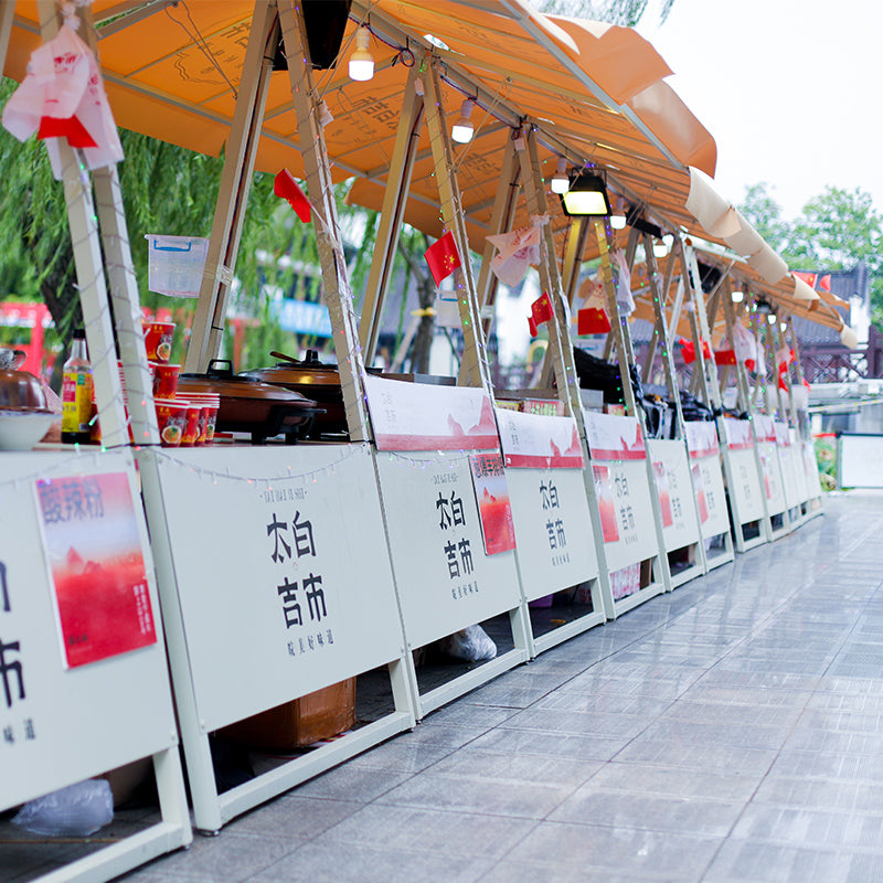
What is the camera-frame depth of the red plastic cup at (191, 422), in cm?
331.6
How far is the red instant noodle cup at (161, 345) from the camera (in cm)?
336.5
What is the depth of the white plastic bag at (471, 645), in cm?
525.0
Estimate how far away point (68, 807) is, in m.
2.96
